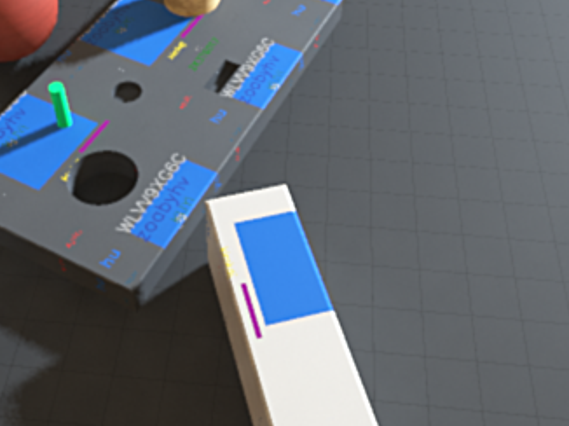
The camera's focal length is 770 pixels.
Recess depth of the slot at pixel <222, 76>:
0.5 centimeters
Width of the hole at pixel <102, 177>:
2.3 centimeters
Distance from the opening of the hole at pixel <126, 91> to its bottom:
0.4 centimeters
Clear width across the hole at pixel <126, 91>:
1.1 centimeters
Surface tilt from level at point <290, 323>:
0 deg
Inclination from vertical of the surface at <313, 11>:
90 deg
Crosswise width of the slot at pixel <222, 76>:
0.7 centimeters
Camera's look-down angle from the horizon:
53 deg
